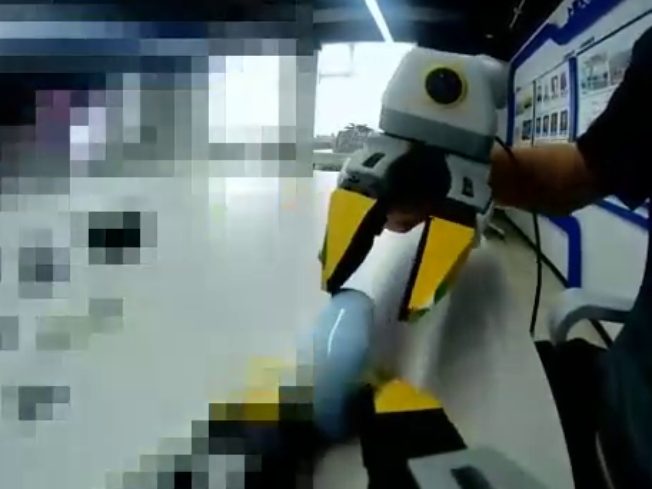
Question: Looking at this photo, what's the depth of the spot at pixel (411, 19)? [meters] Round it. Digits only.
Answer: 3.03

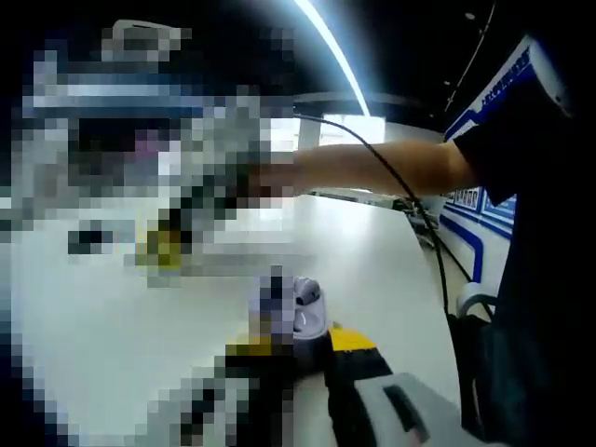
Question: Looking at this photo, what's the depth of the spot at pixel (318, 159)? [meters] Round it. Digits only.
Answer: 0.24

